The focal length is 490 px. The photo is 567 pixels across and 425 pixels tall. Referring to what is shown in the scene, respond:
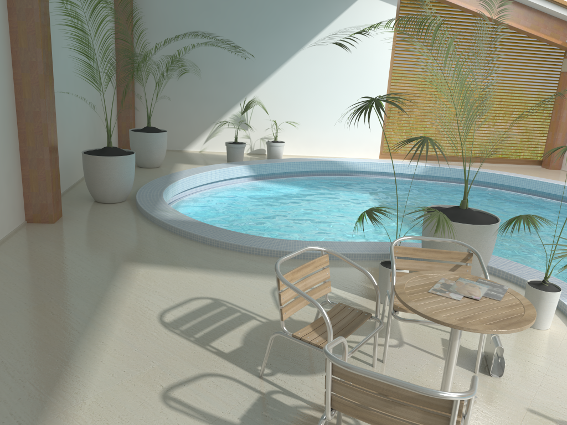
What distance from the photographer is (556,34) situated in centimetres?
1057

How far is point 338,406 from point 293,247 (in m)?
2.98

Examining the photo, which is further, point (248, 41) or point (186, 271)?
point (248, 41)

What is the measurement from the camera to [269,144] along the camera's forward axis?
33.6 feet

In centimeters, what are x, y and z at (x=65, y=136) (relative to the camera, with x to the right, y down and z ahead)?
(-299, -104, 673)

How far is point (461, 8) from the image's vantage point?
405 inches

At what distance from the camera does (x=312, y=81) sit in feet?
34.7

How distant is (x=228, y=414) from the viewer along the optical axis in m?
2.65

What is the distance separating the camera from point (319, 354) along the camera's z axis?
10.7 ft

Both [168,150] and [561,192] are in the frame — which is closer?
[561,192]

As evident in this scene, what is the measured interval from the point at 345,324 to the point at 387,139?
16.9m

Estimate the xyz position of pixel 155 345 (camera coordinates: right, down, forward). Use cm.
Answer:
(-85, 88, 325)

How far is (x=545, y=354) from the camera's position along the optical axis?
3.44 m

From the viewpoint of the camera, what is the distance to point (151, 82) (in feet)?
33.5

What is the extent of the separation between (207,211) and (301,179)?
312cm

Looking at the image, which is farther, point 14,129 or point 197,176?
point 197,176

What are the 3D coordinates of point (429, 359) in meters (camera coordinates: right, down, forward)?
(0.98, 0.99, 3.29)

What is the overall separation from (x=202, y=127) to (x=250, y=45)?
1978 mm

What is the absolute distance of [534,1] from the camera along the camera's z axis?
32.8ft

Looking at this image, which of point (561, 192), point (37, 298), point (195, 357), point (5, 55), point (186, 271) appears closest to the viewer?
point (195, 357)

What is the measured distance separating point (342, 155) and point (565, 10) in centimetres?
541

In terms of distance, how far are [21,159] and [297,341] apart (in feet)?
13.2

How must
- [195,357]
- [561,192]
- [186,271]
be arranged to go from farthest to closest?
1. [561,192]
2. [186,271]
3. [195,357]
